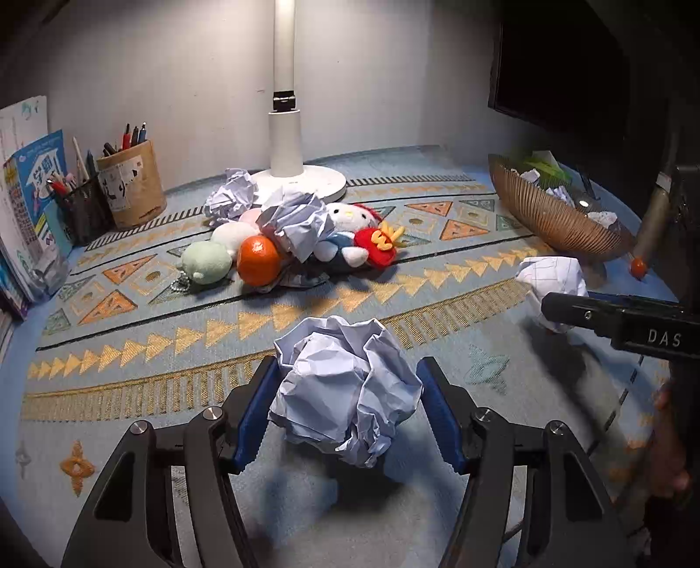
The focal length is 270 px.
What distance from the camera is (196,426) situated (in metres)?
0.065

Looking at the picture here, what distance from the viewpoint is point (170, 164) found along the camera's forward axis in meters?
0.340

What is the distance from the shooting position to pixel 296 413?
0.295 ft

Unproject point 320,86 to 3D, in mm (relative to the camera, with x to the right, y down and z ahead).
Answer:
(-43, -339, 347)

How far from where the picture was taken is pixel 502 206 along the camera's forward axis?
1.220 ft

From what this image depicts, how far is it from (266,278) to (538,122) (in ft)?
2.054

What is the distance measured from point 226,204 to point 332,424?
257 millimetres

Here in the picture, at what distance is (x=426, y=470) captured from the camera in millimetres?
115

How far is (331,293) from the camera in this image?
8.36 inches

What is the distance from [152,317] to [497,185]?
0.416 m

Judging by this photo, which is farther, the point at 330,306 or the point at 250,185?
the point at 250,185

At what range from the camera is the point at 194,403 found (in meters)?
0.137

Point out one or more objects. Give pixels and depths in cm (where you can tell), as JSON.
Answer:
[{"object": "blue patterned cloth", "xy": [131, 349], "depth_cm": 15.9}, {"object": "tan cardboard pen cup", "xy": [131, 188], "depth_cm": 26.4}, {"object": "black mesh pen holder", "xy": [84, 215]}, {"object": "lamp", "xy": [301, 179], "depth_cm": 35.6}, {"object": "white cat plush", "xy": [346, 219], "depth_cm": 22.9}, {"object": "pale green plush", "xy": [205, 262], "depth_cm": 19.7}]

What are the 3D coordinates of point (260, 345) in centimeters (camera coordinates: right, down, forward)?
(-5.8, 3.6, 17.3)

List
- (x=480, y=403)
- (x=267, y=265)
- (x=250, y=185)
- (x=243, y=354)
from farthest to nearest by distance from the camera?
(x=250, y=185)
(x=267, y=265)
(x=243, y=354)
(x=480, y=403)

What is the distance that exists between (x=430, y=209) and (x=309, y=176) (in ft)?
0.586

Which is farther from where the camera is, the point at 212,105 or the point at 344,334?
the point at 212,105

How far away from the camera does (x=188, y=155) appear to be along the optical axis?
344 millimetres
